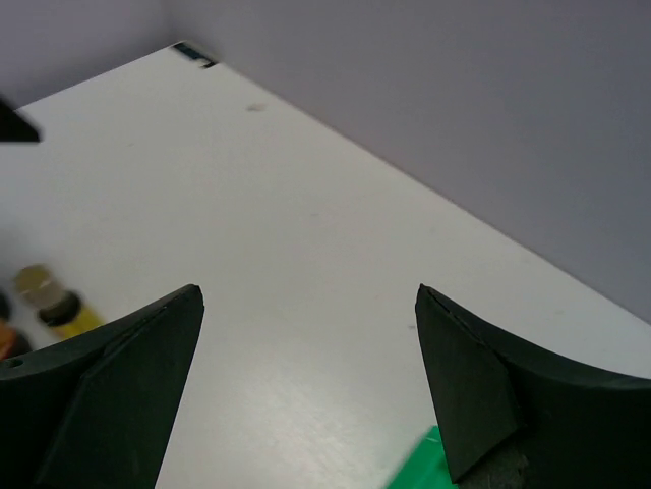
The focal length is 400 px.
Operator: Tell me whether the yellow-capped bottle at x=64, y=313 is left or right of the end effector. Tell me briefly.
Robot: Easy: left.
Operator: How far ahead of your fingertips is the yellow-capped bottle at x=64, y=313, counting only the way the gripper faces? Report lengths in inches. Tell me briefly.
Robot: About 3.8in.
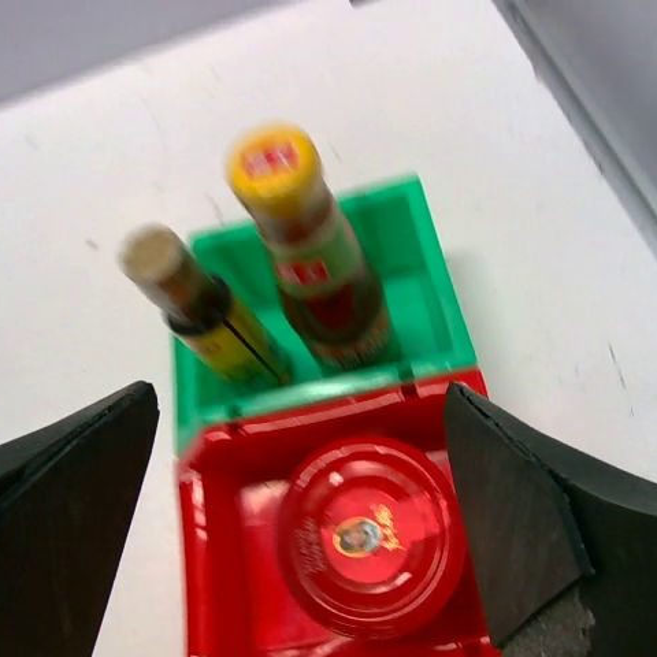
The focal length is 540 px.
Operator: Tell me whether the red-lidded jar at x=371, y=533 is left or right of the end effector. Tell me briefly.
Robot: Easy: right.
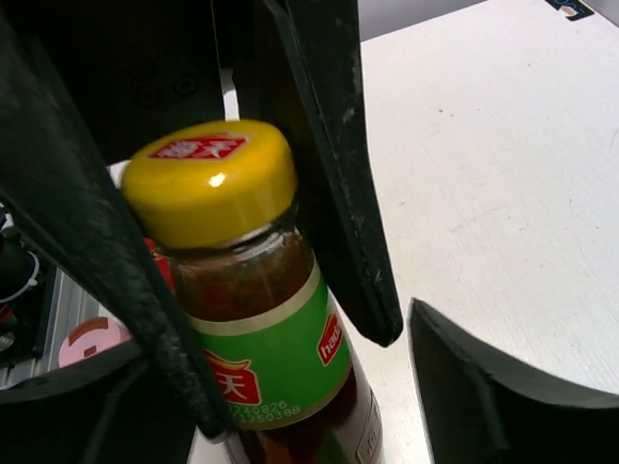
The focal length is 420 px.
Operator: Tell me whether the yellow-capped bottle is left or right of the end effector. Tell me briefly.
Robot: Easy: left.
